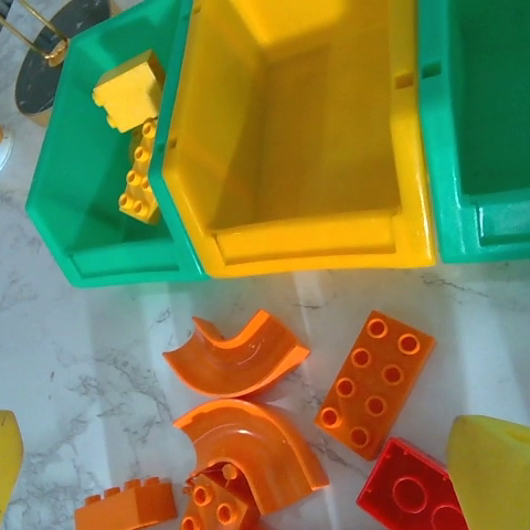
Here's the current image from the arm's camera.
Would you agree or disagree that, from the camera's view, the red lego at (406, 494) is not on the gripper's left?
Agree

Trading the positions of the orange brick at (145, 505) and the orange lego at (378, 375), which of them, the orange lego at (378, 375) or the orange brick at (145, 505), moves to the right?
The orange brick

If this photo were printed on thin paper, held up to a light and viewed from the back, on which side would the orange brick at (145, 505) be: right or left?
Right

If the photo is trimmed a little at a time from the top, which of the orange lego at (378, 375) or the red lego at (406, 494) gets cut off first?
The orange lego

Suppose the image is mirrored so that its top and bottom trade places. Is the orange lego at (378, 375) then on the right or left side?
Right

